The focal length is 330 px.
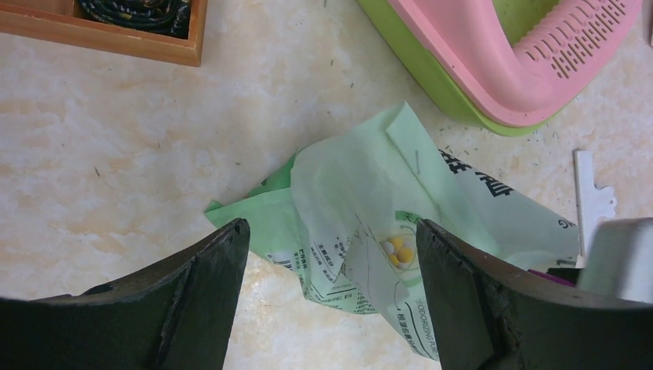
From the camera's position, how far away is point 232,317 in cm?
12.7

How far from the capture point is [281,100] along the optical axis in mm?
339

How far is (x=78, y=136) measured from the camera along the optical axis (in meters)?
0.288

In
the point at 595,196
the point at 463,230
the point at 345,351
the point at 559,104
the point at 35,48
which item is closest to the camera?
the point at 463,230

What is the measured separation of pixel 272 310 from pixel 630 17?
1.564 ft

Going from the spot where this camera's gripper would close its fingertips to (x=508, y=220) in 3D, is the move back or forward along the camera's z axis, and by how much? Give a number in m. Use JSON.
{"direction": "forward", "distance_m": 0.066}

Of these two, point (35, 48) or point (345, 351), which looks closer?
point (35, 48)

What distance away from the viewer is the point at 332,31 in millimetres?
353

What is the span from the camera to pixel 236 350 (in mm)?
330

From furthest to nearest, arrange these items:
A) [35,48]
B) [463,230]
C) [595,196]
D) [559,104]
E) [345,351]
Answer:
[595,196]
[345,351]
[559,104]
[35,48]
[463,230]

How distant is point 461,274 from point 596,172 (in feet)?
1.647

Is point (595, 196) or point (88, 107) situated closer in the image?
point (88, 107)

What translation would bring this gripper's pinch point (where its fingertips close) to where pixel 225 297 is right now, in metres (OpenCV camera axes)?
(-0.038, 0.020, -0.032)

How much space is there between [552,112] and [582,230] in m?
0.230

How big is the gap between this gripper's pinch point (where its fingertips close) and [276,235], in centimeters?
17.6

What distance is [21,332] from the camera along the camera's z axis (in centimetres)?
4.5

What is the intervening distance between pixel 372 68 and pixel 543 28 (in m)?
0.172

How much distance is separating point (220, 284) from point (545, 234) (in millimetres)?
201

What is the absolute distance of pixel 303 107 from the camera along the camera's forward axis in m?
0.345

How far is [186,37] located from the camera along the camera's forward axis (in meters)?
0.272

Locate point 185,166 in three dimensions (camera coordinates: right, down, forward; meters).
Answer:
(-0.138, -0.017, 0.314)

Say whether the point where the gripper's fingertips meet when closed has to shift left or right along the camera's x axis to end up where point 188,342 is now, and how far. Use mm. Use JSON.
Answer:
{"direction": "left", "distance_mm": 38}

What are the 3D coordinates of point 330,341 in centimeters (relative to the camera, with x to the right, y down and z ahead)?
(-0.1, 17.0, 35.9)

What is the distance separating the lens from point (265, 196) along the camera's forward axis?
0.987 ft

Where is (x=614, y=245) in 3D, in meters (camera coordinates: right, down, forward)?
(0.090, 0.019, 0.104)

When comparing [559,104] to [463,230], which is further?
[559,104]

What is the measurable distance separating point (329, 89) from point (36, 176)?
277mm
